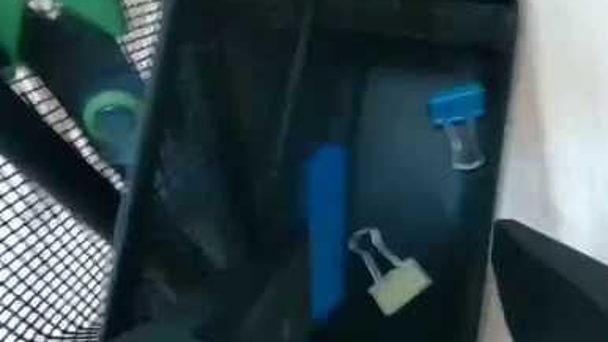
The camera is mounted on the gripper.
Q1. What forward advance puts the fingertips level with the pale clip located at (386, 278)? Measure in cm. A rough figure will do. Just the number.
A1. 3

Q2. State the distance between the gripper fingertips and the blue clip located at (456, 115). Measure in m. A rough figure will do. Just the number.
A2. 0.06

